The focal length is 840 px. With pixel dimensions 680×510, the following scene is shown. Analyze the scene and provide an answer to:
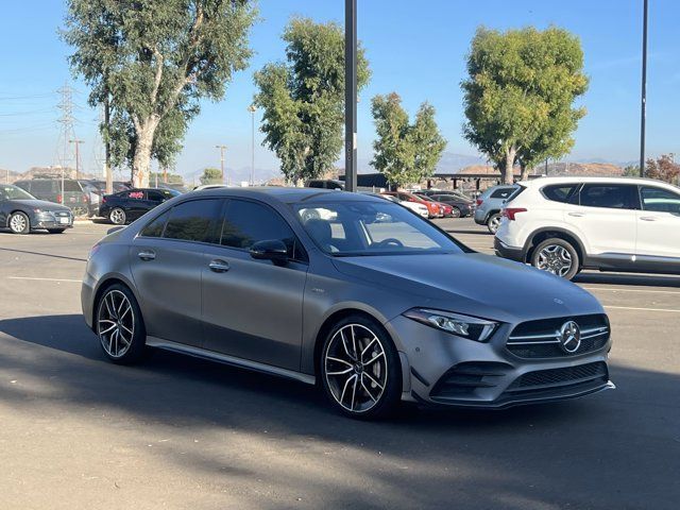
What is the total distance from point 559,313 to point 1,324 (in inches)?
255

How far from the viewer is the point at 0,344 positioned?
8141 mm

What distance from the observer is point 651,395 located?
632 centimetres

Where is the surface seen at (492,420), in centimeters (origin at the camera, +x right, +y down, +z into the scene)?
(101, 110, 561)

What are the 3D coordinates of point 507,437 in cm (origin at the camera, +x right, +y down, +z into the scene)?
(103, 113, 522)

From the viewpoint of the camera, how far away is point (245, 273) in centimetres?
617

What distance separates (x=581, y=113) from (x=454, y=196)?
52.2ft

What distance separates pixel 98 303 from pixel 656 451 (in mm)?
4723

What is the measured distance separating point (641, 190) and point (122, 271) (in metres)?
8.94

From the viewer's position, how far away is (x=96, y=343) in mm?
8242

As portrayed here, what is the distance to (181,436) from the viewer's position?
5234 millimetres

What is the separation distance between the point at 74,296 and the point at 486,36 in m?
52.0

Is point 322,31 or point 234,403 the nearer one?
point 234,403

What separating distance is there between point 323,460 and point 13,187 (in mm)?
23312

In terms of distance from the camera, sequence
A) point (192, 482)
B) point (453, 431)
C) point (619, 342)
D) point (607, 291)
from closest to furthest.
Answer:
1. point (192, 482)
2. point (453, 431)
3. point (619, 342)
4. point (607, 291)

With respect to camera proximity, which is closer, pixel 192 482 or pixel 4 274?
pixel 192 482

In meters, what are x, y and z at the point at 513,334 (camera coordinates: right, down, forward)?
(1.04, 0.48, 5.07)

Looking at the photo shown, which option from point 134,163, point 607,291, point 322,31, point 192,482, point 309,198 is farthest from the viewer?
point 322,31

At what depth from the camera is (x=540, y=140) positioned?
58.8m

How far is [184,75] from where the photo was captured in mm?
40188

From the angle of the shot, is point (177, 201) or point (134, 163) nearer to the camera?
point (177, 201)

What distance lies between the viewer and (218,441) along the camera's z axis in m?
5.13

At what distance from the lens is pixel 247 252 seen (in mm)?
6289
